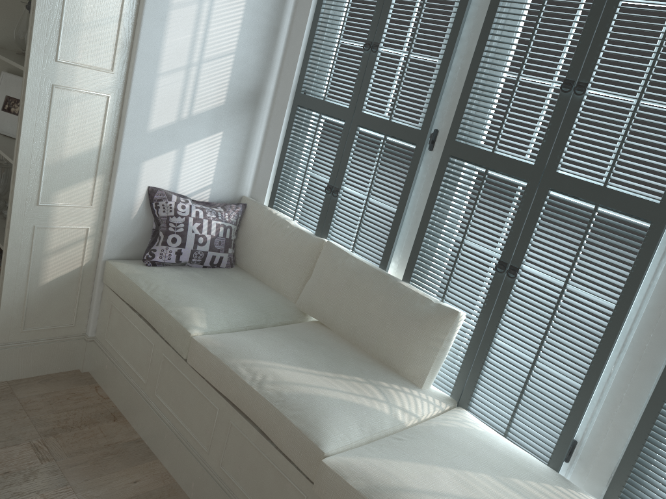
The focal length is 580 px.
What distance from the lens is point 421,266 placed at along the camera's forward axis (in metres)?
2.40

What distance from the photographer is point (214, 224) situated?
2869 millimetres

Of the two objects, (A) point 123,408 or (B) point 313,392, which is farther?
(A) point 123,408

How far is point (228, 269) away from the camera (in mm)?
2944

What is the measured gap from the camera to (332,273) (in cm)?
259

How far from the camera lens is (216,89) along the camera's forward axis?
2807 millimetres

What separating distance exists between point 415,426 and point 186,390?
91 centimetres

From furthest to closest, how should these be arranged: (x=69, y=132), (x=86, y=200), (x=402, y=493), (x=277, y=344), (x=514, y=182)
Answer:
(x=86, y=200) > (x=69, y=132) > (x=277, y=344) > (x=514, y=182) > (x=402, y=493)

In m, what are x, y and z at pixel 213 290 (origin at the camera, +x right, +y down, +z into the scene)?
(-0.54, 0.19, 2.62)

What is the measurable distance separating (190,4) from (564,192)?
1779 millimetres

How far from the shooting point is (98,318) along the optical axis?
283cm

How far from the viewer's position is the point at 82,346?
2862 millimetres

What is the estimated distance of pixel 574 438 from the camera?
6.70 feet

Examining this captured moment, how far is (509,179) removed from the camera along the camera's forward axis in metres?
2.24

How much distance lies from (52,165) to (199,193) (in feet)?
2.38

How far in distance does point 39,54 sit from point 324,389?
1.70m

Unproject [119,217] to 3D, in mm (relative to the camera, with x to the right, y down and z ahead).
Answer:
(-1004, -151, 2709)

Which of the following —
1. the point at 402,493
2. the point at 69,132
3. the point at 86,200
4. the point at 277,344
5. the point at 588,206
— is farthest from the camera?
the point at 86,200

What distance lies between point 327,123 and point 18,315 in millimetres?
1665

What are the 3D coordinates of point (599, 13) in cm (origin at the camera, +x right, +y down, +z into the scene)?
(88, -78, 190)

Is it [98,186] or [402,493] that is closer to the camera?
[402,493]

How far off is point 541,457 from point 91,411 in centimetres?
192

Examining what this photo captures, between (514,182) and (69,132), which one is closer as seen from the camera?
(514,182)
